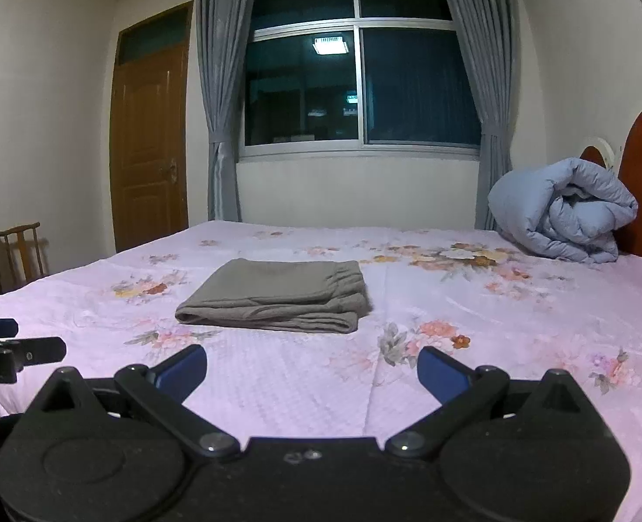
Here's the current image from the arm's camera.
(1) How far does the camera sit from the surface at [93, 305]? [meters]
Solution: 0.570 m.
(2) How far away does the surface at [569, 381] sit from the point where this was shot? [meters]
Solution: 0.067 m.
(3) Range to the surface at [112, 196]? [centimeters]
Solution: 226.1 cm.
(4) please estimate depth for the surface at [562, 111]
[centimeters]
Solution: 133.7 cm.
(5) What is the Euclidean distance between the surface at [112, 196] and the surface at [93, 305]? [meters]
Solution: 2.189 m.
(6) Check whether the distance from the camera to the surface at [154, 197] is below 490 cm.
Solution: Yes.
